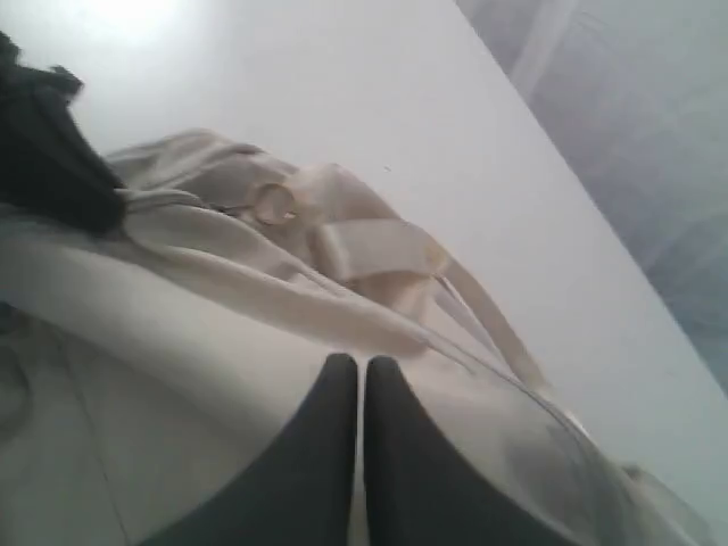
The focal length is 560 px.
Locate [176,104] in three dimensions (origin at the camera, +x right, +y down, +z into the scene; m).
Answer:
(-0.195, -0.150, 0.591)

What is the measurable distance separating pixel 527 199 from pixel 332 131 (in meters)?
0.209

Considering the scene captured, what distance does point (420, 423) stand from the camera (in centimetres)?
8.9

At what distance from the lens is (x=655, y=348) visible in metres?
0.459

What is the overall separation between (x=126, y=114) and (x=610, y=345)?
50.5 cm

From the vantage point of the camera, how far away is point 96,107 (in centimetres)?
57.7

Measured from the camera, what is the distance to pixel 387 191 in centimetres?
54.1

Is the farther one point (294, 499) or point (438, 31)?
point (438, 31)

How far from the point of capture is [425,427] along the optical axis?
0.089m

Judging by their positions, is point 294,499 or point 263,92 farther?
point 263,92

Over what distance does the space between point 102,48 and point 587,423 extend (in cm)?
61.5

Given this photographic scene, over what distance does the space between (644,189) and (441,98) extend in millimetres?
241

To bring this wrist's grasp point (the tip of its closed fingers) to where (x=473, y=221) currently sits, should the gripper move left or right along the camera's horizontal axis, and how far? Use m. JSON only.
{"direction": "right", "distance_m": 0.104}

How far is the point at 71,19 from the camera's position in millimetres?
654

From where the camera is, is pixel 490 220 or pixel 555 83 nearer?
pixel 490 220

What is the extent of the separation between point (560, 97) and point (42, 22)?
62.0cm

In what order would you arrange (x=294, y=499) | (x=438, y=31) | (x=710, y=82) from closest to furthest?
(x=294, y=499)
(x=710, y=82)
(x=438, y=31)

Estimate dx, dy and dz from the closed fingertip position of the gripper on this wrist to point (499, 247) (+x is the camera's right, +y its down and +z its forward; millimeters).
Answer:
(124, -32, 387)

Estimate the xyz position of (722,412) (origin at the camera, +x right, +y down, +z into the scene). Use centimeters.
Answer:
(27.6, 12.6, 43.4)

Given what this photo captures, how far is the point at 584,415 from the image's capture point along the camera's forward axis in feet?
1.382

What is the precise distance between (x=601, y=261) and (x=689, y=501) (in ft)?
0.656

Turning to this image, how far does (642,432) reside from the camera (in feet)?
1.374

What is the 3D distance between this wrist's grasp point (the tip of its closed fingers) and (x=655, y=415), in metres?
0.390

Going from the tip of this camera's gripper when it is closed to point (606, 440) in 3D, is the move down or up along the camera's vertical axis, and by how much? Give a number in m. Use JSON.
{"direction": "down", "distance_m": 0.109}

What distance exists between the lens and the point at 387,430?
0.284 ft

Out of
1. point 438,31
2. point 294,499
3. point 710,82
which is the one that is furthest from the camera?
point 438,31

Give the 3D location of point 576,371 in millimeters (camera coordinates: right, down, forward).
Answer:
(166, 97, 441)
